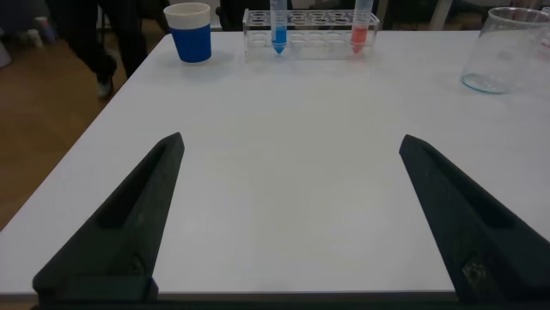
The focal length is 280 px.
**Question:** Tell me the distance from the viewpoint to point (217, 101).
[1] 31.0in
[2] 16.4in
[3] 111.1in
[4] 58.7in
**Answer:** [2] 16.4in

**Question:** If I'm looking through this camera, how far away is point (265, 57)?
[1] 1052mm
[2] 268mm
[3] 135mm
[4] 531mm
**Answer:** [4] 531mm

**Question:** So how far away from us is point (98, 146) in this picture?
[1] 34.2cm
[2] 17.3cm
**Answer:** [1] 34.2cm

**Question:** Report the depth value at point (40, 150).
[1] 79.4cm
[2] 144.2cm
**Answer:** [2] 144.2cm

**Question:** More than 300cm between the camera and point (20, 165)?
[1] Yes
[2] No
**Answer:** [2] No

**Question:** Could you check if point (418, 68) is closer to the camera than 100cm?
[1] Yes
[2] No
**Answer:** [1] Yes

